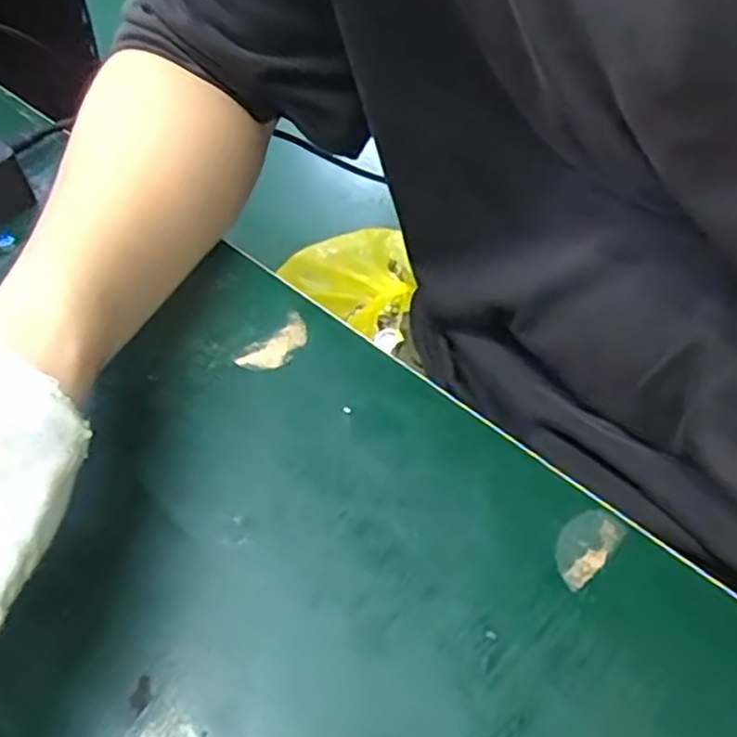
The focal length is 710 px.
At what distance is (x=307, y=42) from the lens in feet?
1.040

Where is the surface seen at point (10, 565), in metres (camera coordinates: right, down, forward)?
(-0.091, 0.050, 0.173)

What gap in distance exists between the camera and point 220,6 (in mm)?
313

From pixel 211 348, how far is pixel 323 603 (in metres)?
0.125

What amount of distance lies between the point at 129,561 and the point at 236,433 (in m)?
0.065

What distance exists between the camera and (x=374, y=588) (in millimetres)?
241

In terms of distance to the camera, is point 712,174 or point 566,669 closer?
point 566,669

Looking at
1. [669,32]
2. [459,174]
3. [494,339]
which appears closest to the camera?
[669,32]

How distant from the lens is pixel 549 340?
38.6 centimetres

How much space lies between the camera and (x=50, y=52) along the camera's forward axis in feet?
2.520

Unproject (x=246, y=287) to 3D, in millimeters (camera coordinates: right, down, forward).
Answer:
(-58, -38, 334)

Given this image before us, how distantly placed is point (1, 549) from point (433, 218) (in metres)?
0.278

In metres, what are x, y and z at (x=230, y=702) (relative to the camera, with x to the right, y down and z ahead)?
(-0.043, 0.103, 0.217)

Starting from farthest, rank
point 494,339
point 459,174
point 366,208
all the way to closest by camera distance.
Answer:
point 366,208 → point 494,339 → point 459,174

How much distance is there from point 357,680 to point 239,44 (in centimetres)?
27.0

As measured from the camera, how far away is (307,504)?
0.860ft

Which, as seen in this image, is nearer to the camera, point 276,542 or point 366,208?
point 276,542

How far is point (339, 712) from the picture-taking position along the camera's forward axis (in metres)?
0.215

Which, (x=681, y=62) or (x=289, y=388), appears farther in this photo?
(x=289, y=388)

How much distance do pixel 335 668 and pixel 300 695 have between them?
0.044 ft

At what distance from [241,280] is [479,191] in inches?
4.99

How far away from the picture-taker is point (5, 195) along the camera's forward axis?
368 millimetres

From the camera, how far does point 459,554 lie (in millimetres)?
248
